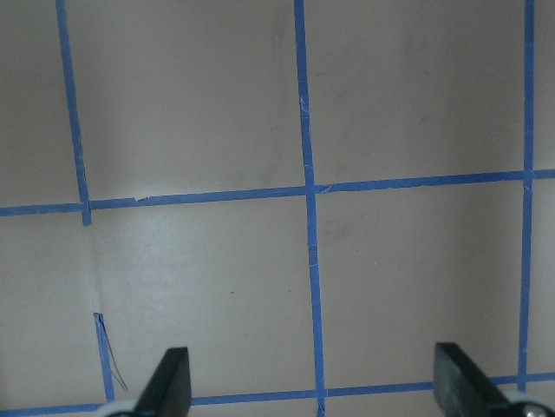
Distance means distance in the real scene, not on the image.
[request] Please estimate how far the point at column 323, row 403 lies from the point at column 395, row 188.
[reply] 26.5cm
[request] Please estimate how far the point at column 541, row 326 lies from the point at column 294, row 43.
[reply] 42.5cm
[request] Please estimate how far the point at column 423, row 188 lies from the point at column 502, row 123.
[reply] 10.7cm
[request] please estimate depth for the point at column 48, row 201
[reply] 44.0cm
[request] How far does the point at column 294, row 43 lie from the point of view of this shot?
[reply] 41.8cm
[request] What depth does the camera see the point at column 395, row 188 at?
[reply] 44.2cm
